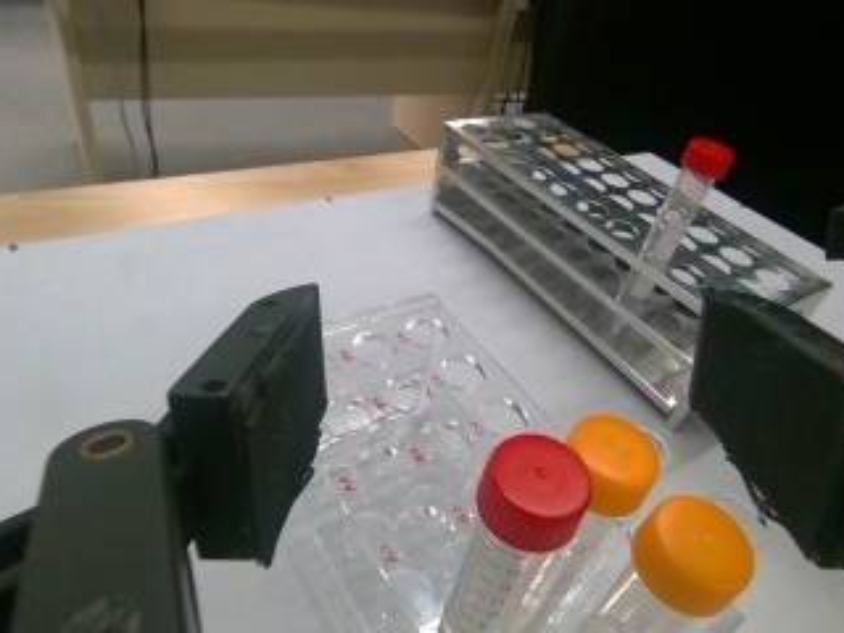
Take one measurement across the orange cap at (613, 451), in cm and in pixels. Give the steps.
True size ≈ 2.1 cm
Opposite edges: (602, 415), (633, 511)
Apparent size = √((633 - 602)² + (511 - 415)²) = 101 px
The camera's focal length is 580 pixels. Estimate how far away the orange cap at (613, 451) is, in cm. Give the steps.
Depth = focal length · true size / apparent size = 580 · 2.1 / 101 = 12.1 cm
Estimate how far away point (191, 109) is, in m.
2.20
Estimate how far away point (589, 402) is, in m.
0.31
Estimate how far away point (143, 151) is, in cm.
180.9
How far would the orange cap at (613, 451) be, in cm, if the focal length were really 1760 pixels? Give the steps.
Depth = focal length · true size / apparent size = 1760 · 2.1 / 101 = 36.6 cm
